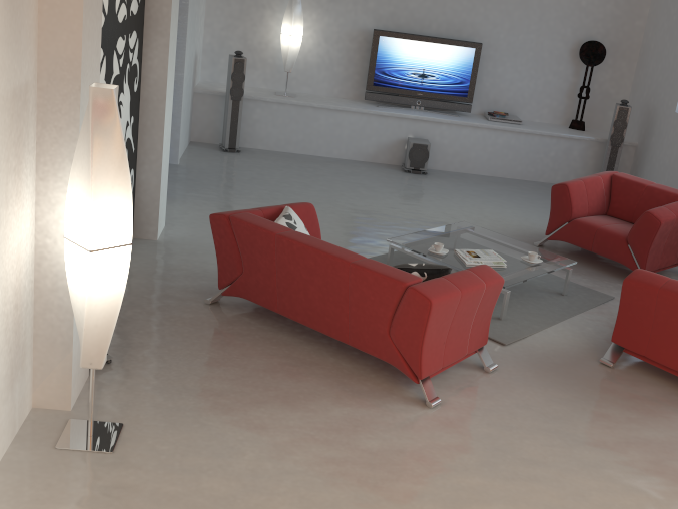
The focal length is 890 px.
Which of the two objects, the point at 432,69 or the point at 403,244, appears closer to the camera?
the point at 403,244

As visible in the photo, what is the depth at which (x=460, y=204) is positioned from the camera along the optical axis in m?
9.63

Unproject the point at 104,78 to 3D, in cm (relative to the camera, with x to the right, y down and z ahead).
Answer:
(-147, -111, 562)

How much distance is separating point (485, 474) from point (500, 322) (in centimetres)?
211

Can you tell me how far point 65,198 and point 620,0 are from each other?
8738 mm

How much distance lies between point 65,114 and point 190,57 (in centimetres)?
594

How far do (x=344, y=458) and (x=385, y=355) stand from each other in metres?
0.91

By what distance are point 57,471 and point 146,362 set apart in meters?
1.20

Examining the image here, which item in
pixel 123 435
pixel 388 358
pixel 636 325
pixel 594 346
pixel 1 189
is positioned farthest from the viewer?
pixel 594 346

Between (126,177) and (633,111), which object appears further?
(633,111)

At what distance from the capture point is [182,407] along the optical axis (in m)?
4.91

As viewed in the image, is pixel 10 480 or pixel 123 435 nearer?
pixel 10 480

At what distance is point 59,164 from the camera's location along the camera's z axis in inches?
169

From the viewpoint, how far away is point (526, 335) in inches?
253

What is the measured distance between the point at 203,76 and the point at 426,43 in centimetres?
281

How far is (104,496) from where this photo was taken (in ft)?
13.4

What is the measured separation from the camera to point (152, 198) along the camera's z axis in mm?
7260

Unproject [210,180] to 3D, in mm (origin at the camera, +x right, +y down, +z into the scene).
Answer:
(-1335, -768, 9295)

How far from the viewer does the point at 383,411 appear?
5141 millimetres

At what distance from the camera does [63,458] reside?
4333 mm

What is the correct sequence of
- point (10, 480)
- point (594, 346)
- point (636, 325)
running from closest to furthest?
point (10, 480), point (636, 325), point (594, 346)

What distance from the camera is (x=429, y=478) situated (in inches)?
179

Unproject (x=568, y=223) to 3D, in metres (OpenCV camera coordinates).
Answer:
(2.14, -0.28, 8.22)
